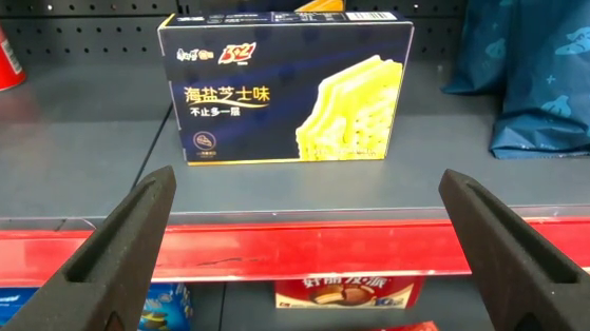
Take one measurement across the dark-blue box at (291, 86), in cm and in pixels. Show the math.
Real size ≈ 20.5 cm
Opposite edges: (170, 90), (401, 83)
Apparent size = √((401 − 170)² + (90 − 83)²) = 231 px
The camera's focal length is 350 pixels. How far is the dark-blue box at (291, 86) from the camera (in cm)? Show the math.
Depth = focal length × real size ÷ apparent size = 350 × 20.5 ÷ 231 = 31.1 cm
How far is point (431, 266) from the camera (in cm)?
29.5
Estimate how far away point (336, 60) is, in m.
0.294
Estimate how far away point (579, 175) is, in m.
0.325
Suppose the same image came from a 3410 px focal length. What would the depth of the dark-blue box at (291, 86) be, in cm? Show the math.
Depth = focal length × real size ÷ apparent size = 3410 × 20.5 ÷ 231 = 302.6 cm
